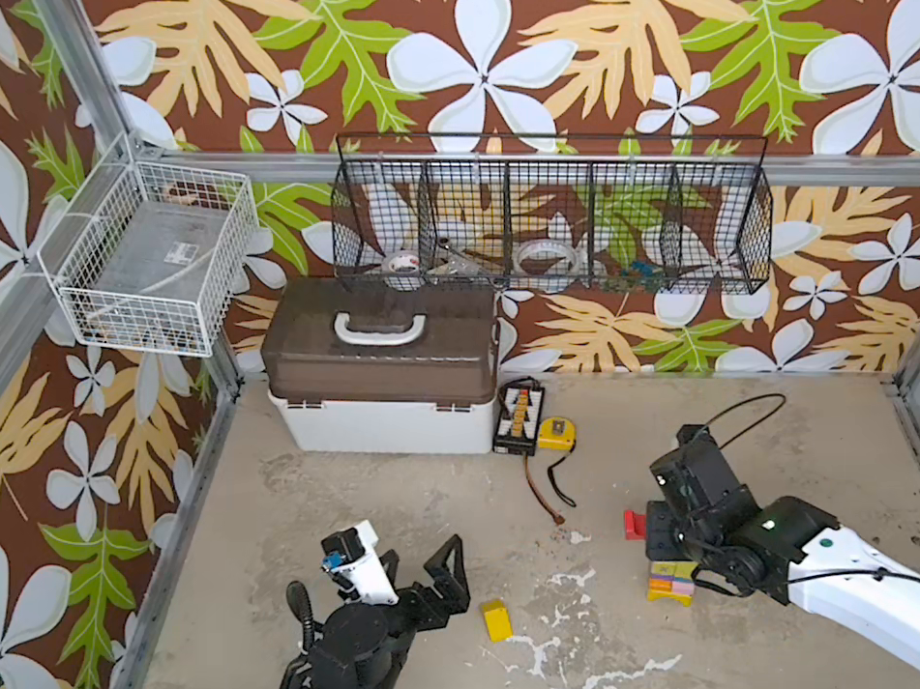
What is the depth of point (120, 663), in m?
0.95
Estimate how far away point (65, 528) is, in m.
0.83
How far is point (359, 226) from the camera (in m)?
1.00
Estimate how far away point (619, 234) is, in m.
1.01
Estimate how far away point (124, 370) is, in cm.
96.0
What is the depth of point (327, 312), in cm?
101.0
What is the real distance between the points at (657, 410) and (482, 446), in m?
0.31
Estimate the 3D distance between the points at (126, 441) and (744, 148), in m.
0.92
